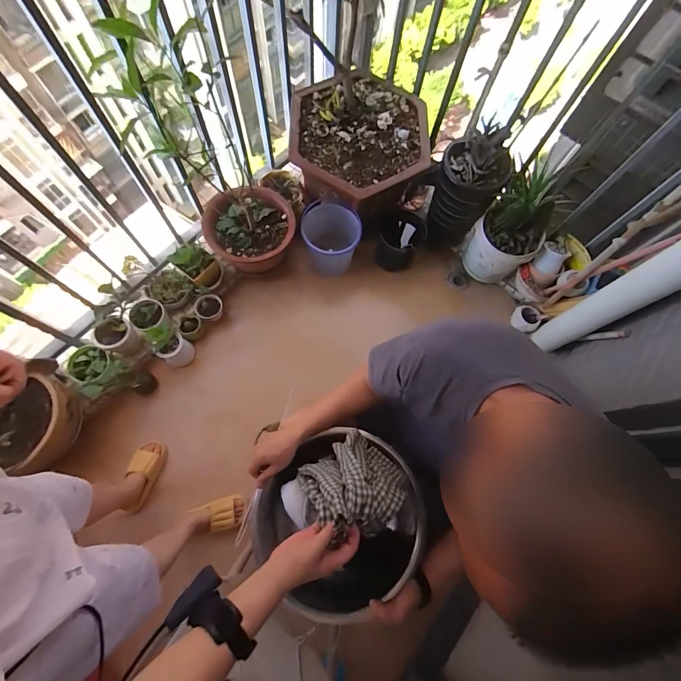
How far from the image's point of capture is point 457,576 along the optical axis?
1.051m

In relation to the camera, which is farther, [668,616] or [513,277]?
[513,277]

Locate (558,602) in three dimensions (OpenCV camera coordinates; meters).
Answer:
(0.197, 0.237, 0.312)

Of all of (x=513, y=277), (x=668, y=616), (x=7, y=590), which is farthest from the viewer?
(x=513, y=277)

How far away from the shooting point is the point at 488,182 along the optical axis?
1.143 metres

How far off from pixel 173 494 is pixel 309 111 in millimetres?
1344

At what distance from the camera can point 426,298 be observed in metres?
1.418

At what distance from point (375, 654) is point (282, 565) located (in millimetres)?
859

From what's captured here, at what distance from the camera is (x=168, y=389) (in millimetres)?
1252

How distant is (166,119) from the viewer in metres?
0.951

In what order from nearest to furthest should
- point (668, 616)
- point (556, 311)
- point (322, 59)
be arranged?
point (668, 616)
point (322, 59)
point (556, 311)

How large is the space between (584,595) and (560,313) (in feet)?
3.768

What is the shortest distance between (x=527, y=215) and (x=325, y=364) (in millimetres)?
893

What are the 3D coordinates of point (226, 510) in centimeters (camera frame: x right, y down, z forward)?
(-35.7, 53.5, 108.6)

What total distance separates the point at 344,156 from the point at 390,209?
0.937 feet

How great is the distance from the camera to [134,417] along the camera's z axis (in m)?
1.197

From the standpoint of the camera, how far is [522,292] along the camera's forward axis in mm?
1370

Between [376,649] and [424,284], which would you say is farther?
[424,284]

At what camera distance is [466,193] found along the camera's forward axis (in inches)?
45.53

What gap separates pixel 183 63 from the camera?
0.835m

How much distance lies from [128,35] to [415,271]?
3.681 feet

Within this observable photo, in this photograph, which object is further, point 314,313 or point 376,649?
point 314,313

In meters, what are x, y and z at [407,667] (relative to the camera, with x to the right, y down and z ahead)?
(0.192, 0.935, 0.989)
